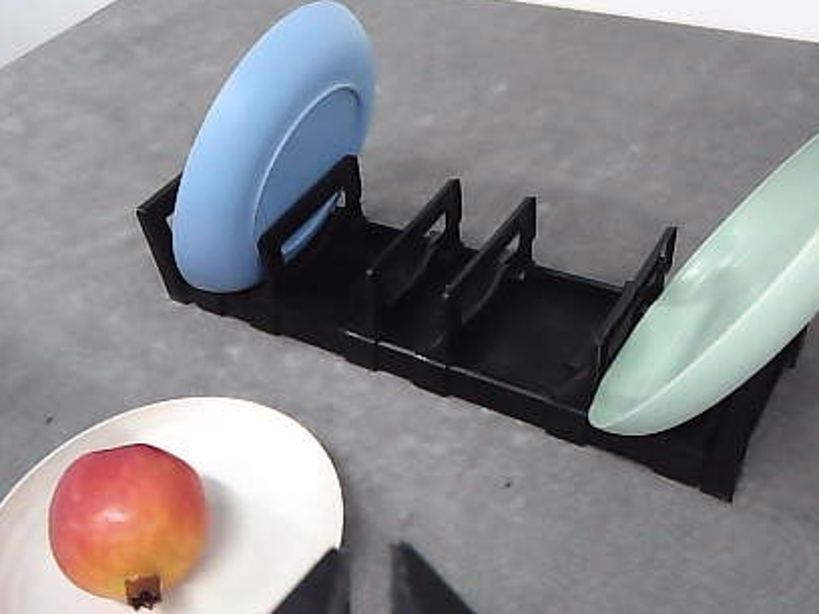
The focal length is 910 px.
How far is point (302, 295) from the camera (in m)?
0.627
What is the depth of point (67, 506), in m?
0.451
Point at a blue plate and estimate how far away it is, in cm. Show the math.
Position in the image: (290, 113)
Opposite edges: (178, 266), (361, 25)
Apparent span = sqrt((361 - 178)**2 + (266 - 25)**2) = 303 px
Real span ~ 18.5 cm
Depth = focal length * real span / apparent span = 910 * 18.5 / 303 = 55.6 cm
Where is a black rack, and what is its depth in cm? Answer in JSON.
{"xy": [498, 332], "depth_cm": 57.6}
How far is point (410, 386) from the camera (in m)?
0.561
